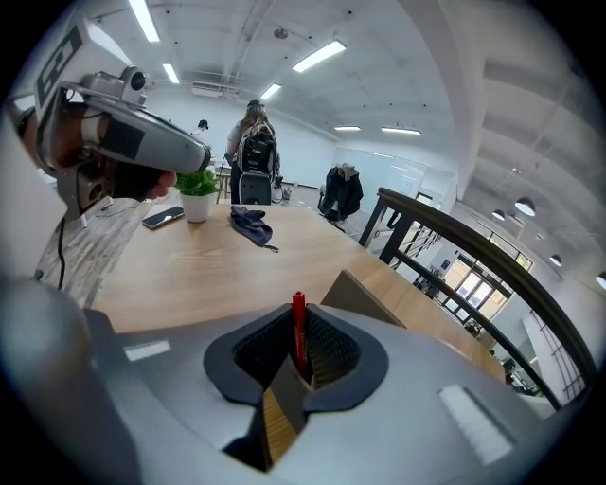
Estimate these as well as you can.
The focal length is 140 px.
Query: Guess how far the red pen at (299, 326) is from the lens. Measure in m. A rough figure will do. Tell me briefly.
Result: I'd estimate 0.1 meters.
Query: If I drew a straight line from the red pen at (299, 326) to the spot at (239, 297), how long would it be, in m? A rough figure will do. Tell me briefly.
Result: Approximately 0.2 meters.
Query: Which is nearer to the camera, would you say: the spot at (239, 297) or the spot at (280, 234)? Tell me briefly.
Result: It looks like the spot at (239, 297) is nearer.
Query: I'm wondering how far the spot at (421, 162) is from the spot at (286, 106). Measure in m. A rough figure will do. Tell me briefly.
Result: Straight line: 4.9 meters.
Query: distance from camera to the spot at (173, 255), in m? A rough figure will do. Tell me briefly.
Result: 0.3 meters from the camera.
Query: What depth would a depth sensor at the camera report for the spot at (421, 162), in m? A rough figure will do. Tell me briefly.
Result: Close to 3.3 meters.
